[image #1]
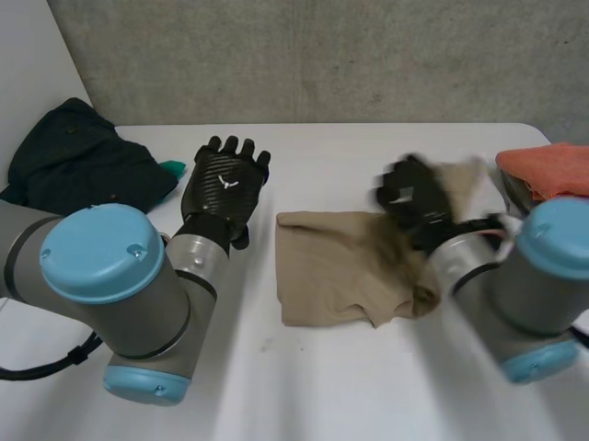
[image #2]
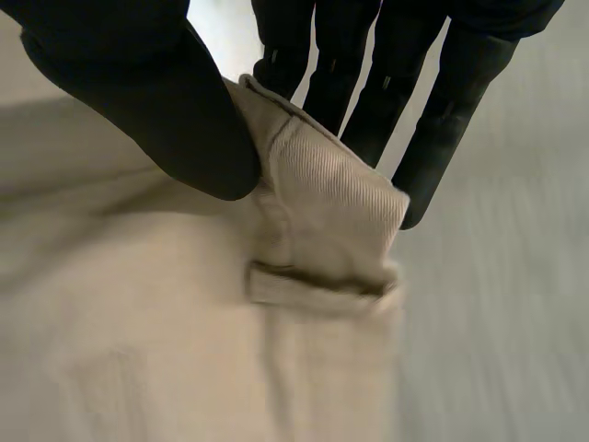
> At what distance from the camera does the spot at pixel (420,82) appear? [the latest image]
64.4 cm
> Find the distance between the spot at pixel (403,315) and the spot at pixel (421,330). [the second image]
3.5 cm
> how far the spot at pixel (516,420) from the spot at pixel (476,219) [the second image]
29.5 cm
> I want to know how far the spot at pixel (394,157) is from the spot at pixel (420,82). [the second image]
14.4 cm
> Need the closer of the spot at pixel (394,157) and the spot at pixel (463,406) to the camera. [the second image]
The spot at pixel (463,406)
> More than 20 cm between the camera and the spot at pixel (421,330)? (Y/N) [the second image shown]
Y
